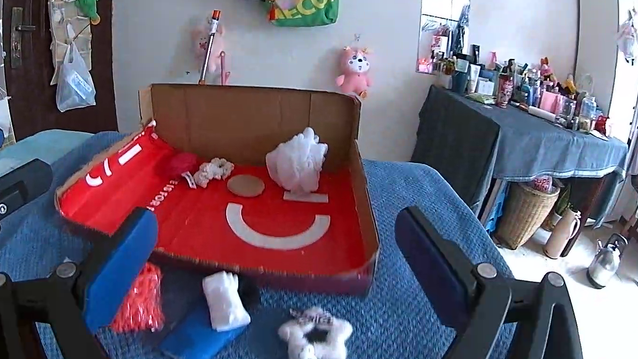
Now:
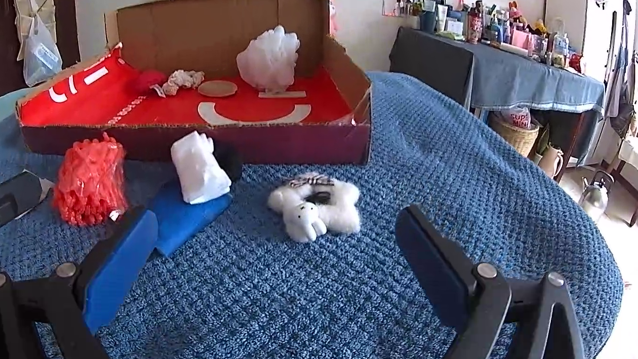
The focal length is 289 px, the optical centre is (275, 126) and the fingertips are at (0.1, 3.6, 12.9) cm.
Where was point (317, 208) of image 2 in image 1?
[314, 348]
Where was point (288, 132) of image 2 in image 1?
[302, 280]
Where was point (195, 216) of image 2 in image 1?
[221, 339]
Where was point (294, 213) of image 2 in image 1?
[296, 350]
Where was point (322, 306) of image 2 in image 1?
out of view
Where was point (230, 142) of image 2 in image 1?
[252, 277]
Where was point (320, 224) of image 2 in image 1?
out of view
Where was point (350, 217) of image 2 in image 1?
[339, 355]
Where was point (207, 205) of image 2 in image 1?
[230, 331]
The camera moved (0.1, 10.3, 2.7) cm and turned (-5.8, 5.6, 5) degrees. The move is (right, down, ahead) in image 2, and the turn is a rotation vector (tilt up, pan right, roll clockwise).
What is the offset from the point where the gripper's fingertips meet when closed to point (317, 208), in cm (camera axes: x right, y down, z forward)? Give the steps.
In image 1: (314, 348)
Lens distortion: too large to triangulate
Estimated depth: about 17.0 cm
Right of the camera: about 2.6 cm
Down from the camera: about 5.0 cm
From the fingertips = (right, down, depth) - fingertips = (2.6, 5.0, 17.0) - (0.1, 3.6, 12.9) = (2.5, 1.4, 4.1) cm
Between the fingers? no
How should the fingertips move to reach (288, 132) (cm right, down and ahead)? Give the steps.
In image 1: (302, 280)
Lens distortion: too large to triangulate
Estimated depth: about 21.2 cm
Right of the camera = (x - centre x) * depth / focal length = (288 - 275) * 21.2 / 289 = 1.0 cm
Down from the camera = (y - centre y) * depth / focal length = (132 - 126) * 21.2 / 289 = 0.4 cm
From the fingertips = (right, down, depth) - fingertips = (1.0, 0.4, 21.2) - (0.1, 3.6, 12.9) = (0.9, -3.2, 8.3) cm
Between the fingers? no
